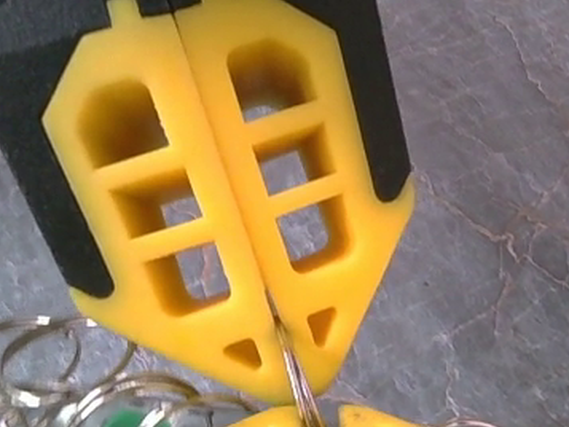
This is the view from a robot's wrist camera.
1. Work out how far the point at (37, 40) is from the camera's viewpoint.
Roughly 0.080 metres.
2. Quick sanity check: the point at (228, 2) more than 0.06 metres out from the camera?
Yes.
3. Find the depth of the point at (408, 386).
Roughly 0.234 metres.
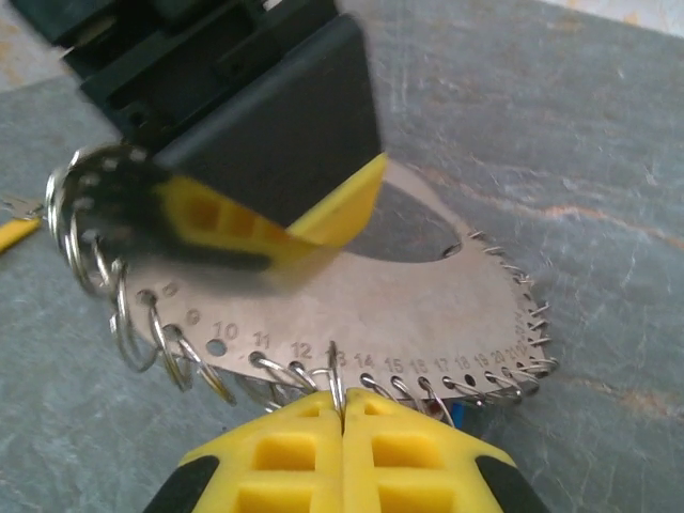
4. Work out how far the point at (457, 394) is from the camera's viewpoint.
Roughly 0.113 metres.
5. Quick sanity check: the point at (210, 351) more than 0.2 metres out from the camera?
No.
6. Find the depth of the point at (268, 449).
Roughly 0.071 metres.
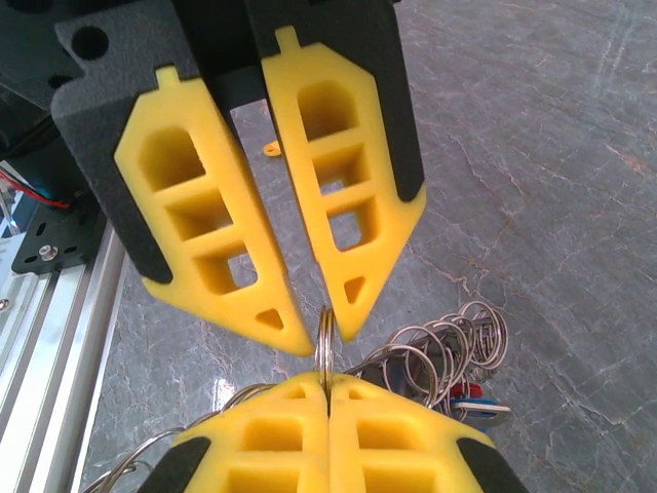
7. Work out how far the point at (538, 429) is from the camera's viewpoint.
Roughly 0.197 metres.
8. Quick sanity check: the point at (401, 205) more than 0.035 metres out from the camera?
Yes.
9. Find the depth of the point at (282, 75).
Roughly 0.075 metres.
